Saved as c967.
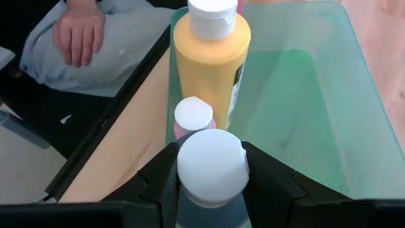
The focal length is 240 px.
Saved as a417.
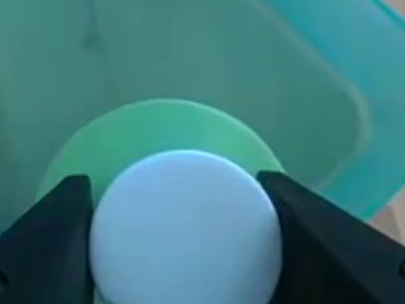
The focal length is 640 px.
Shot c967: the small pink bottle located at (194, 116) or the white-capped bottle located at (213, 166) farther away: The small pink bottle.
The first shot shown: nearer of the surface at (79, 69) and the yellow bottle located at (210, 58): The yellow bottle located at (210, 58).
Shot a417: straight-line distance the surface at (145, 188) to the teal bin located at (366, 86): 18.1 cm.
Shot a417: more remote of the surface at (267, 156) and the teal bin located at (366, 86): The teal bin located at (366, 86).
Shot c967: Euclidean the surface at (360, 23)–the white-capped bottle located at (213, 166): 35.8 cm.
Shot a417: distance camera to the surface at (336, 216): 9.1 cm.
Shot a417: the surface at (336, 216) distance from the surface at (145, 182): 2.7 cm.
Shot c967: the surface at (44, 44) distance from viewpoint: 52.0 cm.
